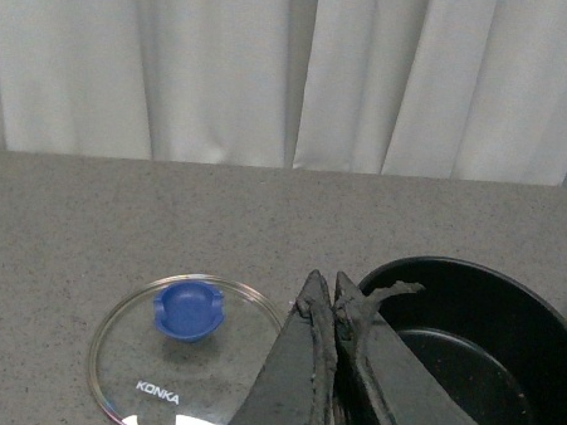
Q1. depth from camera for the surface at (x=259, y=58)
Roughly is fine. Spell it out.
A1. Six hundred one millimetres.

Q2. depth from camera for the surface at (x=48, y=366)
Roughly is fine. Spell it out.
A2. Four hundred ten millimetres.

Q3. depth from camera for the surface at (x=280, y=203)
Roughly is fine. Spell it out.
A3. Six hundred thirty-one millimetres.

Q4. depth from camera for the surface at (x=0, y=234)
Roughly is fine. Spell it out.
A4. Five hundred forty-two millimetres.

